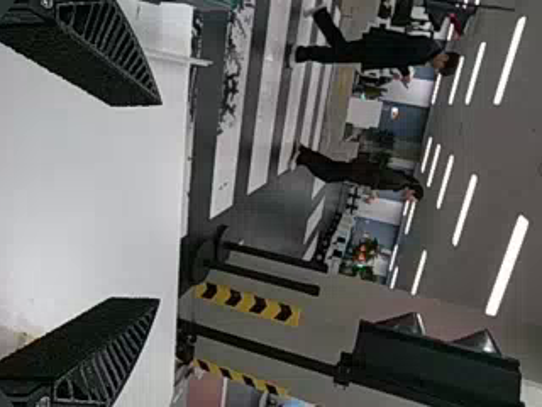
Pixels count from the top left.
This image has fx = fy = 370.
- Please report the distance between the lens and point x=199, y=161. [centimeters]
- Estimated at 237.2 cm.
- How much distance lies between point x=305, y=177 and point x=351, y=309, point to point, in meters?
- It's about 3.428 m.
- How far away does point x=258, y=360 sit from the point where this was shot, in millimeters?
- Estimated at 2706 mm.
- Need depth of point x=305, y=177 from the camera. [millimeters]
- 5929 mm from the camera.
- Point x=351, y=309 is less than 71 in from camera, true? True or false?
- False
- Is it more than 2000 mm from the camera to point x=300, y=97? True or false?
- True
